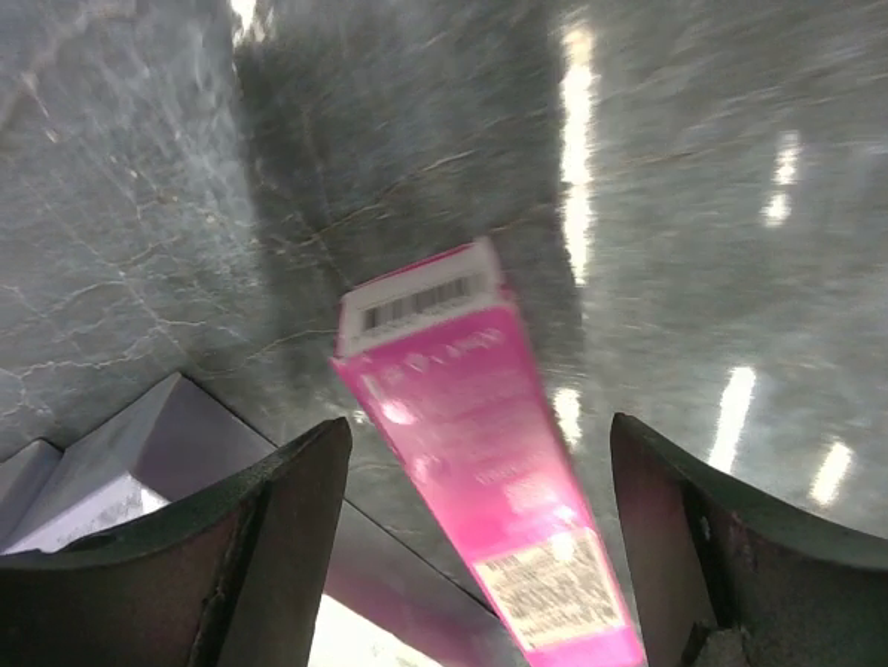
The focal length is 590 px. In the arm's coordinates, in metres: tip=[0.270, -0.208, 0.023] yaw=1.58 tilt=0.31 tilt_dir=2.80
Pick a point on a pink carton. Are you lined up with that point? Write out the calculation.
Pink carton: at (435, 356)
Where the gripper would land: (478, 432)
Gap right in the image: about -0.010 m
Gap up in the image: about 0.035 m
Image right, in the arm's axes = (cos(yaw), sin(yaw)) = (cos(1.58), sin(1.58)) = (-0.009, 1.000)
Image up, in the arm's axes = (-sin(yaw), cos(yaw)) = (-1.000, -0.009)
Move = gap right * image right + gap up * image up = -0.010 * (-0.009, 1.000) + 0.035 * (-1.000, -0.009) = (-0.035, -0.010) m
Goal = tip + move = (0.270, -0.208) + (-0.035, -0.010) = (0.235, -0.218) m
Length of the move = sqrt((-0.035)^2 + (-0.010)^2) = 0.036 m
Lined up (within 0.02 m)? 0.036 >= 0.02, so no
